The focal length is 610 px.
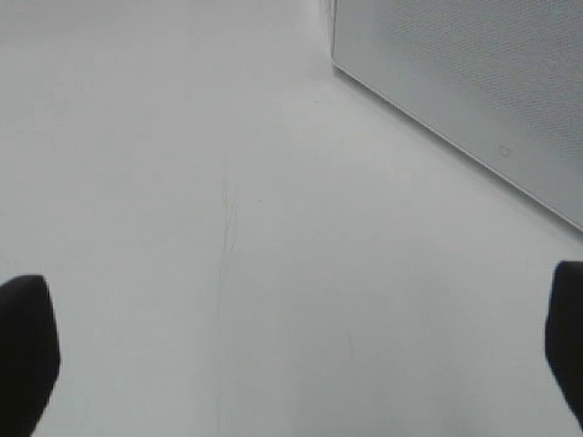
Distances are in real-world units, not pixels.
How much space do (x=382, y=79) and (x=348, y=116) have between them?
0.046 metres

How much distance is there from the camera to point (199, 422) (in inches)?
14.38

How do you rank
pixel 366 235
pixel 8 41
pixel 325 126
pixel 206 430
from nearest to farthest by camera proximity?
pixel 206 430
pixel 366 235
pixel 325 126
pixel 8 41

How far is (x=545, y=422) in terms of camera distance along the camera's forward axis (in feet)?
1.174

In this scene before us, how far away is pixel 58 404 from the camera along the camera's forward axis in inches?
14.75

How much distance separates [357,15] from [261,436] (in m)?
0.336

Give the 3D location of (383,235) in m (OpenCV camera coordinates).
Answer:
(0.067, 0.012, 0.442)

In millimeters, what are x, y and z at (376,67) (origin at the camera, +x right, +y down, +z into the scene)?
(74, -133, 525)

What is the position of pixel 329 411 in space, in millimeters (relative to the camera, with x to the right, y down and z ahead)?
(22, 111, 366)

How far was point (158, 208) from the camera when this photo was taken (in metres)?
0.466

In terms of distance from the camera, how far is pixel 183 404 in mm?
372

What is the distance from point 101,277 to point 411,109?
0.282 meters

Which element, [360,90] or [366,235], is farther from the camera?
[360,90]

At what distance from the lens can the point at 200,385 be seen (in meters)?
0.379

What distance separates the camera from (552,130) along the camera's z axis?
1.343ft

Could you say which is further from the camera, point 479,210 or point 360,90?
point 360,90

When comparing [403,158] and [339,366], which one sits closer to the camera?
[339,366]

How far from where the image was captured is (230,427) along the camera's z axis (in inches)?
14.27

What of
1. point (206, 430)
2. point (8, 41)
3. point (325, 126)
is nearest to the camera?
point (206, 430)

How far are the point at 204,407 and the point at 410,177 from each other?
228 millimetres

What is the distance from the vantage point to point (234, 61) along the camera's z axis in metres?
0.577

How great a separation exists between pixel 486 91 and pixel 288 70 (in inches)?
7.78

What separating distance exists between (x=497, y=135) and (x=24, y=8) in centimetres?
50.8
